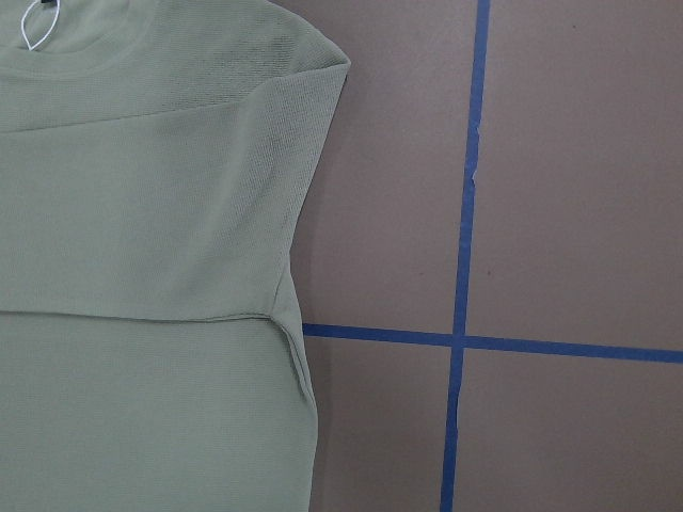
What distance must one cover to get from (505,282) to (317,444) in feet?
0.663

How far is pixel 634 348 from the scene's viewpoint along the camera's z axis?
398 mm

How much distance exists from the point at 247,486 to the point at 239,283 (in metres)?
0.166

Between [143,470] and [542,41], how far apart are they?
482 mm

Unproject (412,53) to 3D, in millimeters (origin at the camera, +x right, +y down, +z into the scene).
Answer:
(58, -167, 411)

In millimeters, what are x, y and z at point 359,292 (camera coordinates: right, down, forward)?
(13, 32, 405)

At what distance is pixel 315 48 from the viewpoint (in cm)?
41.0

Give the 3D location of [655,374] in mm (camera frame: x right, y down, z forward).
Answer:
(253, 97, 397)

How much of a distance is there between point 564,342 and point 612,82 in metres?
0.217

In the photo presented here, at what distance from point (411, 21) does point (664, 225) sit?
26.7 centimetres

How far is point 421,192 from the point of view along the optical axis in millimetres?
406

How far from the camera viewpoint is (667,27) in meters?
0.405

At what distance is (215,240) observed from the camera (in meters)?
0.407

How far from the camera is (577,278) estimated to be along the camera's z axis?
40.0 cm

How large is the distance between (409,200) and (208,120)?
0.180 metres

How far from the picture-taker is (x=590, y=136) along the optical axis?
40.4 centimetres

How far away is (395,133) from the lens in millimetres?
409

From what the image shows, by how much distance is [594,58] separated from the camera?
40.6 centimetres
